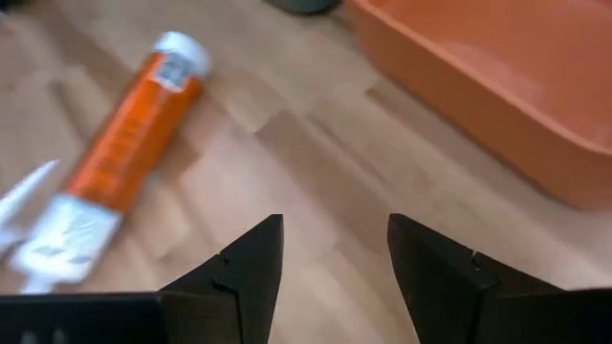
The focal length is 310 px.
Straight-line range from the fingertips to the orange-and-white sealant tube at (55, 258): 23 centimeters.
